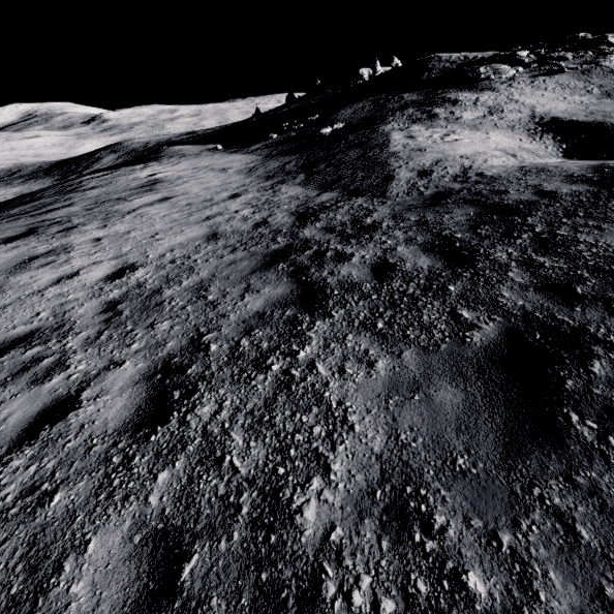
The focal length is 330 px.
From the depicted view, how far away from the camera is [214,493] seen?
2.19 metres

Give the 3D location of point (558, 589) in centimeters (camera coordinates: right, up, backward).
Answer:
(113, -127, -155)

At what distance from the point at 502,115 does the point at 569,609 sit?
72.1 feet

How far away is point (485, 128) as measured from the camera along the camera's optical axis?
15601 mm

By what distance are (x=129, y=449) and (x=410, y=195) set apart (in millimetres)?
7649

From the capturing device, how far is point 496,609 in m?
1.52

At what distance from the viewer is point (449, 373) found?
2787mm

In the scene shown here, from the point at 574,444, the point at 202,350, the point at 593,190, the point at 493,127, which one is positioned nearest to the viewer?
the point at 574,444

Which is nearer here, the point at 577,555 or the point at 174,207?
the point at 577,555

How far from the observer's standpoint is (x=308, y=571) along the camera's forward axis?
5.75ft

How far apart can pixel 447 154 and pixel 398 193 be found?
4.34 metres

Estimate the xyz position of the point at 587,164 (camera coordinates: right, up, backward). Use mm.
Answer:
(6455, 3288, -7690)

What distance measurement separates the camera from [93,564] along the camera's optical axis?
191 cm

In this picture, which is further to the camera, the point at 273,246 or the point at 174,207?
the point at 174,207

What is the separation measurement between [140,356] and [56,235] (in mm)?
7376

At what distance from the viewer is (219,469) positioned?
233 cm

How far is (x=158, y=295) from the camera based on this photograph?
5.14m

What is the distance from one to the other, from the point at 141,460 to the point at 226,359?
1.20 meters

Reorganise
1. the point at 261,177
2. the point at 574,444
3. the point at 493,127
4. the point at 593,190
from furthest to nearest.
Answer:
the point at 493,127 > the point at 261,177 > the point at 593,190 > the point at 574,444

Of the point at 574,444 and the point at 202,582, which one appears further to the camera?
the point at 574,444

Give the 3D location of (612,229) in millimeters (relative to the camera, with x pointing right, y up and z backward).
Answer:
(4093, 1042, -4508)

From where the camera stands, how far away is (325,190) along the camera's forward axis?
10058 mm

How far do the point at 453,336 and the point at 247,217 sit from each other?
6677mm
